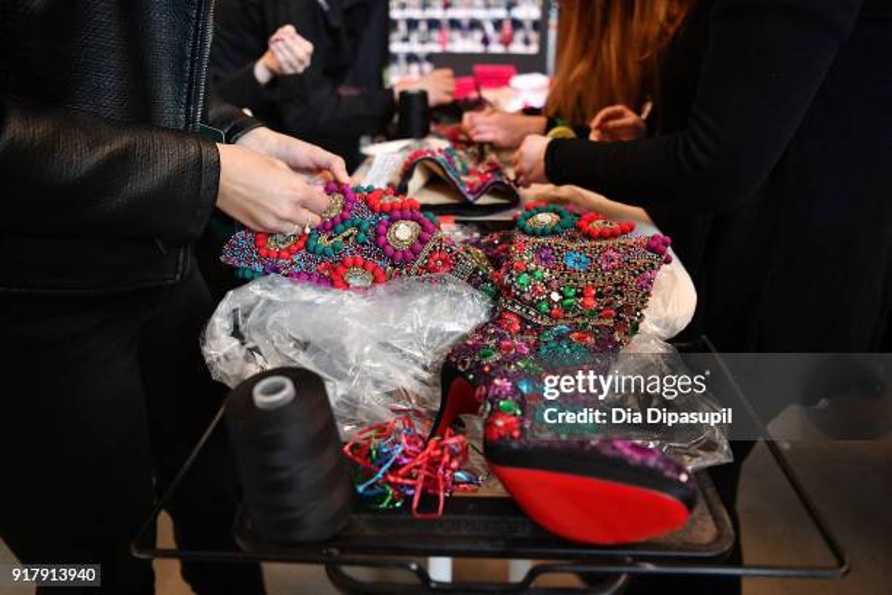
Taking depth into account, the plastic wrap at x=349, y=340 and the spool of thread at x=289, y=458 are 287 millimeters apart.
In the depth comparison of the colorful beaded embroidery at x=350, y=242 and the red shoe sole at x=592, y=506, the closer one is the red shoe sole.
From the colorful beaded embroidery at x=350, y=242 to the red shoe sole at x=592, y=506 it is 445 millimeters.
